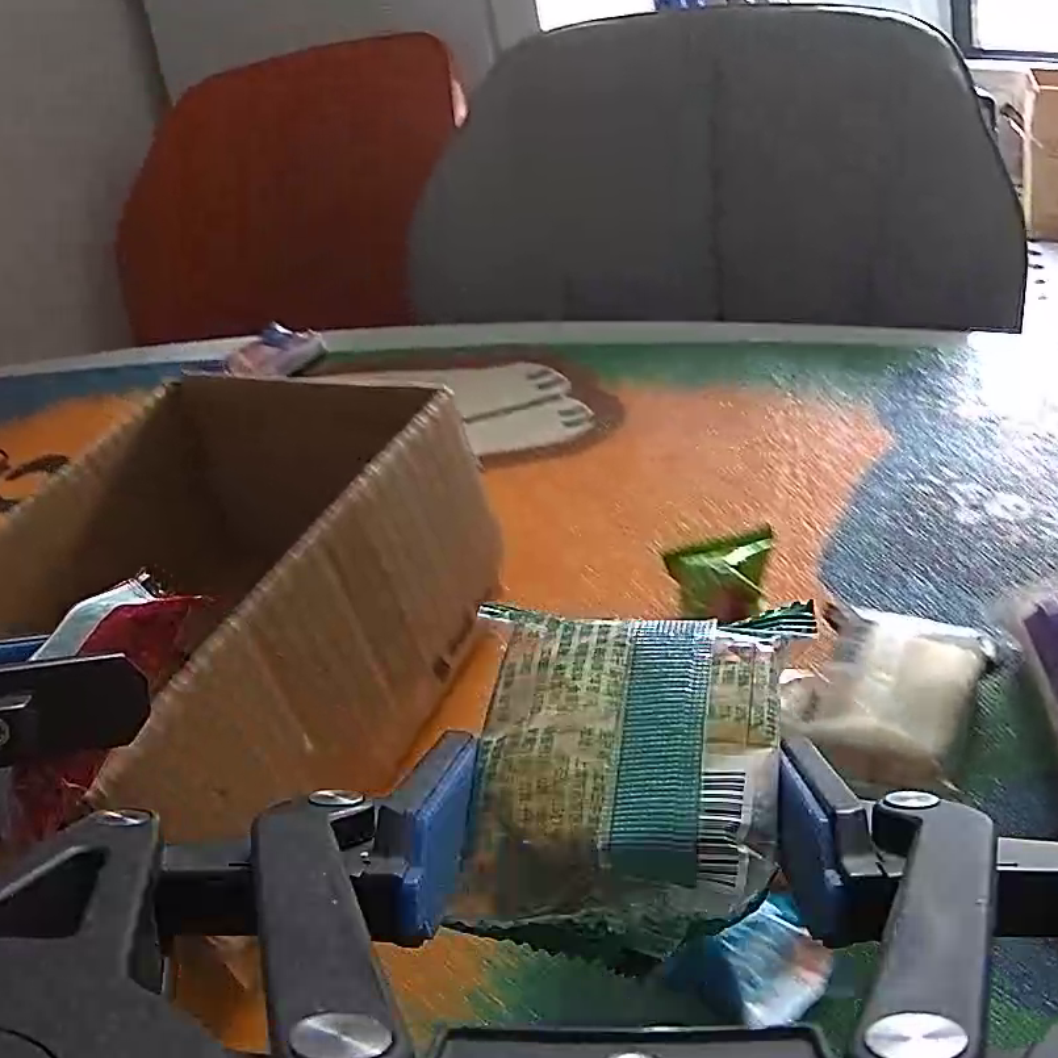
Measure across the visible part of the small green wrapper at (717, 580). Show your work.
True size ≈ 3.7 cm
Endpoints: (676, 590), (767, 569)
Apparent size = sqrt((767 - 676)^2 + (590 - 569)^2) = 93 px
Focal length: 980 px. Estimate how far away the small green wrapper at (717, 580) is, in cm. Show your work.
Distance from the camera = focal length * true size / apparent size = 980 * 3.7 / 93 = 39.0 cm
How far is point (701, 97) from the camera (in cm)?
72.2
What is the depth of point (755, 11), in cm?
70.3
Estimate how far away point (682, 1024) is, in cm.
24.8
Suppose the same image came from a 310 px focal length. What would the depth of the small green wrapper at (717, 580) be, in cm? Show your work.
Distance from the camera = focal length * true size / apparent size = 310 * 3.7 / 93 = 12.3 cm
